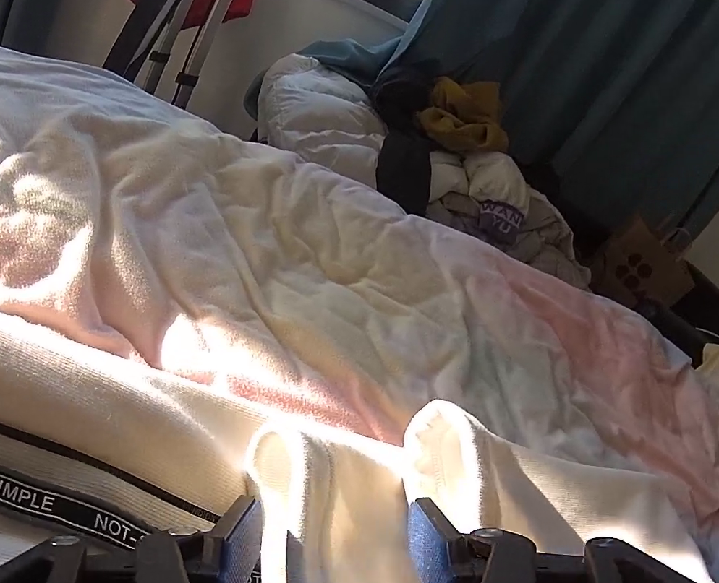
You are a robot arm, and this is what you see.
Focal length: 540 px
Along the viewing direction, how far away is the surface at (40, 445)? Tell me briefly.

About 14.5 cm.

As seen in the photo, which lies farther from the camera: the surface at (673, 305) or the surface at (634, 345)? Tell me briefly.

The surface at (673, 305), I'd say.

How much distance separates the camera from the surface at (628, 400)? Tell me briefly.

Looks like 53.1 cm.

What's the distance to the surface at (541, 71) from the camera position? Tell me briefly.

About 149.9 cm from the camera.

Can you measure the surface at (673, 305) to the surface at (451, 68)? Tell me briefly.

Roughly 101.7 cm in a straight line.

